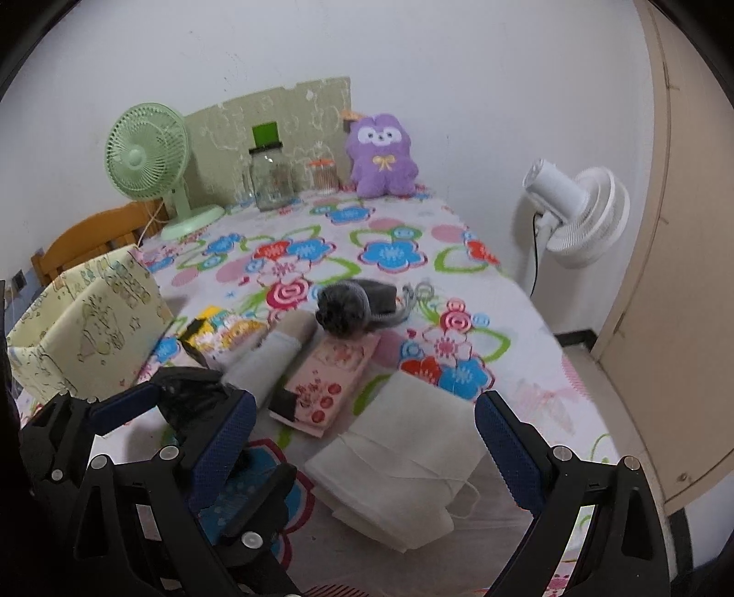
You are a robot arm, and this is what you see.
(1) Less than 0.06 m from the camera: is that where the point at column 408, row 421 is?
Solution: No
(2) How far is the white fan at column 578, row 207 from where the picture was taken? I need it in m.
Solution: 0.478 m
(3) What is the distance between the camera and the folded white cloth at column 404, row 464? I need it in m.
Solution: 0.117 m
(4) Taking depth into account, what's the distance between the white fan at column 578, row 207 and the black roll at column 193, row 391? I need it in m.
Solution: 0.747 m
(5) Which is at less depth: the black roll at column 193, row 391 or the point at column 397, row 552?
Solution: The point at column 397, row 552
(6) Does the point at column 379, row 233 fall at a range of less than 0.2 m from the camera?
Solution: No
